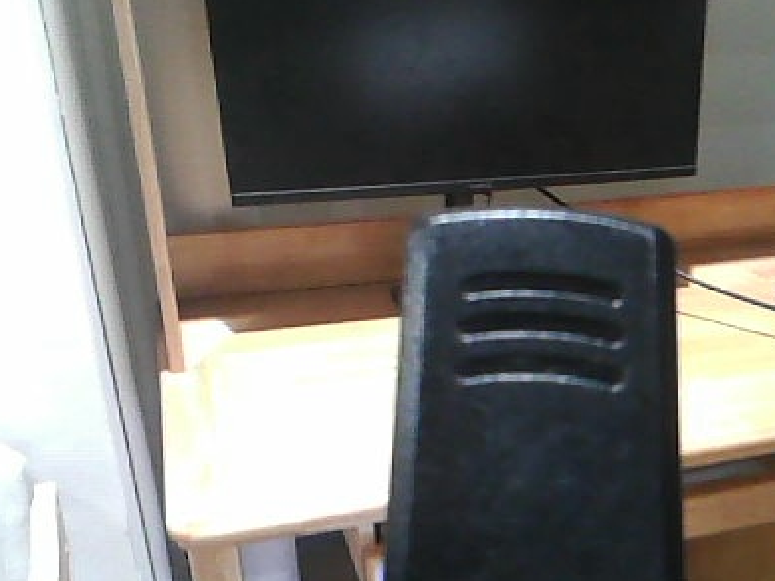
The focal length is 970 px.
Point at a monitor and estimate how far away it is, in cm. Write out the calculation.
Position in the image: (357, 92)
Endpoints: (219, 97), (698, 97)
Span in the image = 698 - 219 = 479 px
Real span ≈ 51.8 cm
Distance = focal length × real span / span in the image = 970 × 51.8 / 479 = 104.9 cm
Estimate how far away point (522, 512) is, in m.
0.105
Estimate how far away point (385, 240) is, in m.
1.243
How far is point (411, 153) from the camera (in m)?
1.028
